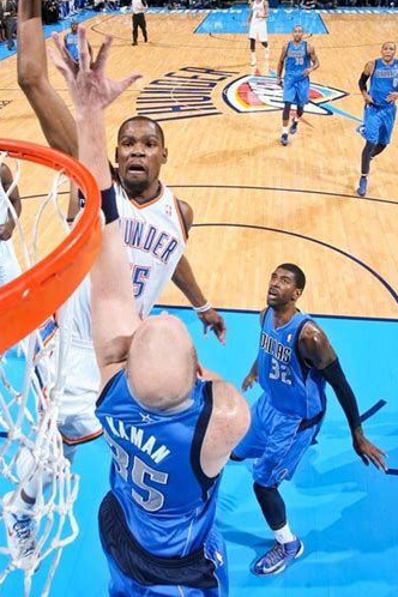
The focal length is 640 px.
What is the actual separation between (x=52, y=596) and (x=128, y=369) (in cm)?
198

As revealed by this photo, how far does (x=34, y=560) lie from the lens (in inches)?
93.9

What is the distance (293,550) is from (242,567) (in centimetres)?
28

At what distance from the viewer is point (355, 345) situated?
5038mm

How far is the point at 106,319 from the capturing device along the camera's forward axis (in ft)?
6.97

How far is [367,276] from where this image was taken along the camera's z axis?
6.00 meters

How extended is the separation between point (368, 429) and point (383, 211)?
3.70 metres

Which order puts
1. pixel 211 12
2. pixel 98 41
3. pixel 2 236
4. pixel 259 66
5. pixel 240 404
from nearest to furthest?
pixel 240 404, pixel 2 236, pixel 259 66, pixel 98 41, pixel 211 12

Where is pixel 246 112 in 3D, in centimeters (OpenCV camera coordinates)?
(81, -321, 1105)

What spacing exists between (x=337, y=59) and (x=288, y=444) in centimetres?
1317

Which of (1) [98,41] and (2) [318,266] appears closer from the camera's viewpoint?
(2) [318,266]

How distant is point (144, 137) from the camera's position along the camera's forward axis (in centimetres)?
312

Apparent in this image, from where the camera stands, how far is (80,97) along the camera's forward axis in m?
2.02

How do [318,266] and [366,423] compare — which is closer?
[366,423]

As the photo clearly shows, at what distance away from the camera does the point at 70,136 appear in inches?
101

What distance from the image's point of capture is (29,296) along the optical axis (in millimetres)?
1553

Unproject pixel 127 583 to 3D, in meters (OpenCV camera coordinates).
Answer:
(-0.24, 0.96, 2.14)

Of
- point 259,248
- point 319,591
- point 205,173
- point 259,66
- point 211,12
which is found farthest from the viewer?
point 211,12

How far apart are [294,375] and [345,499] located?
1031mm

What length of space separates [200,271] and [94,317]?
13.1ft

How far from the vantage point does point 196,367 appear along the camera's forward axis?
1783 millimetres

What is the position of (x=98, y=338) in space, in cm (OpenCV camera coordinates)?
(-33, 13, 210)

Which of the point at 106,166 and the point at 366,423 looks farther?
the point at 366,423
